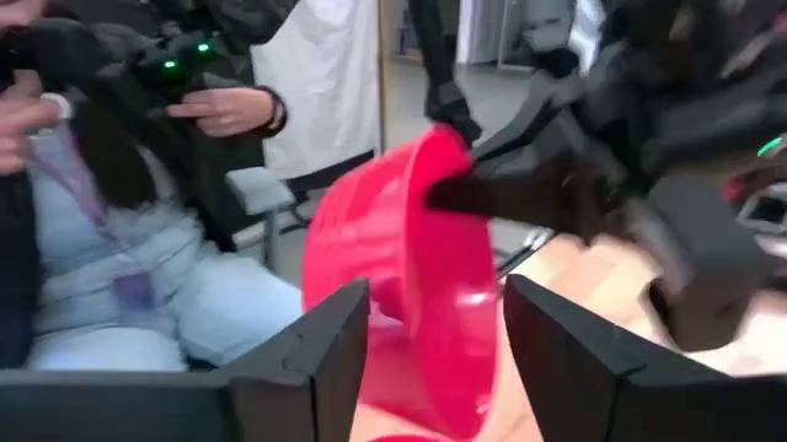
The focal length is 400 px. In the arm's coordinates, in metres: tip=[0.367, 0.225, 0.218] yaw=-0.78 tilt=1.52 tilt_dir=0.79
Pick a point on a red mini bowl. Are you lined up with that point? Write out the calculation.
Red mini bowl: pixel (399, 276)
Where the gripper would land if lowered vertically: (426, 392)
Error right in the picture ≈ -0.010 m
Error up in the picture ≈ 0.013 m
Picture right, in the arm's axes = (cos(yaw), sin(yaw)) = (cos(-0.78), sin(-0.78)) = (0.711, -0.703)
Picture up, in the arm's axes = (-sin(yaw), cos(yaw)) = (0.703, 0.711)
Move = error right × picture right + error up × picture up = -0.010 × (0.711, -0.703) + 0.013 × (0.703, 0.711) = (0.002, 0.016) m
Goal = tip + move = (0.367, 0.225) + (0.002, 0.016) = (0.369, 0.241) m
Distance to move = √(0.002² + 0.016²) = 0.016 m
Lined up (within 0.02 m)? 0.016 < 0.02, so yes
